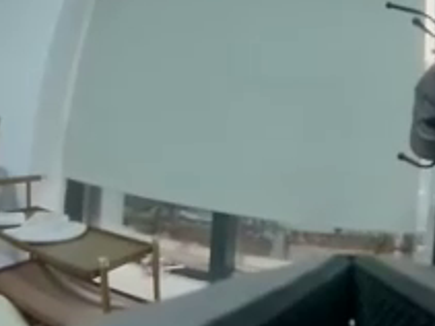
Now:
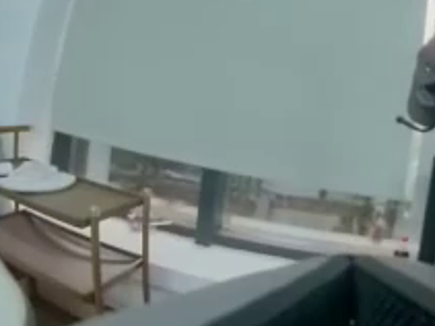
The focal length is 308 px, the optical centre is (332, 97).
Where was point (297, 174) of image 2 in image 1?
[307, 213]
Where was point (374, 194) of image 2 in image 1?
[390, 229]
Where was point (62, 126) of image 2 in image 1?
[75, 174]
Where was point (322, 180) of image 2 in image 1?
[335, 218]
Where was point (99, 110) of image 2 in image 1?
[110, 157]
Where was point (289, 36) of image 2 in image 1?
[290, 76]
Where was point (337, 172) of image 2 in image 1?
[346, 209]
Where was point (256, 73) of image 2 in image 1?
[260, 114]
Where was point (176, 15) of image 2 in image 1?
[179, 62]
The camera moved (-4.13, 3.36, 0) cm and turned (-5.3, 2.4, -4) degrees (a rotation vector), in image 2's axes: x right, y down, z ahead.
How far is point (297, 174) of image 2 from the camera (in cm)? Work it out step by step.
In image 1: (307, 213)
Lens distortion: too large to triangulate
Depth by eye ≈ 119.5 cm
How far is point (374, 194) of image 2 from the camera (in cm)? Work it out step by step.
In image 1: (390, 229)
Lens distortion: too large to triangulate
Depth by eye ≈ 119.9 cm
